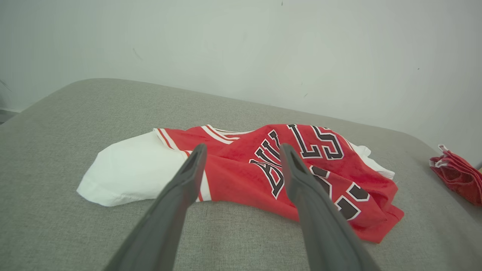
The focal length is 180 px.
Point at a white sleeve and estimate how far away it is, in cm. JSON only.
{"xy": [136, 166], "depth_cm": 19.6}
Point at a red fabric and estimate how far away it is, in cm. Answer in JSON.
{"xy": [241, 185], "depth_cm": 20.7}
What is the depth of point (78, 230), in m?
0.165
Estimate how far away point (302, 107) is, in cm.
68.8
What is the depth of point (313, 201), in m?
0.070
